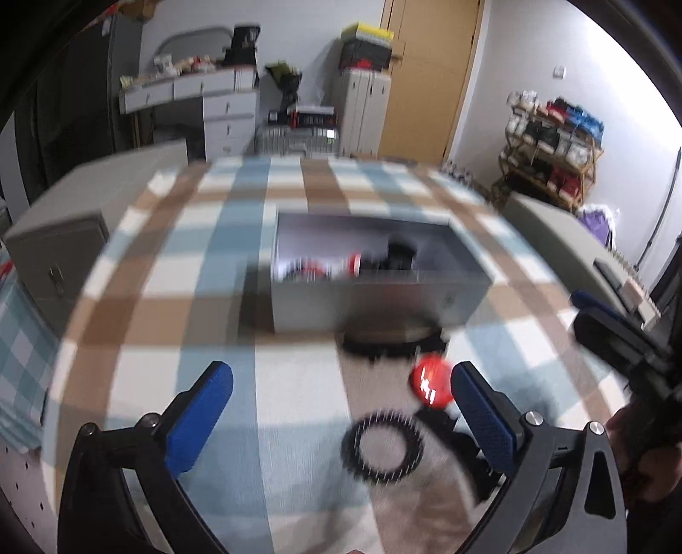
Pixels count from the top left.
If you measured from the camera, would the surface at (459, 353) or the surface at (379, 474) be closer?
the surface at (379, 474)
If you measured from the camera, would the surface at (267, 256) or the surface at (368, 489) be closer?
the surface at (368, 489)
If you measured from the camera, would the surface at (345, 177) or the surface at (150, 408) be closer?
the surface at (150, 408)
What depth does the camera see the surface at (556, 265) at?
~37.8 cm
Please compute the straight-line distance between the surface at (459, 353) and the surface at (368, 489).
~14.2 cm
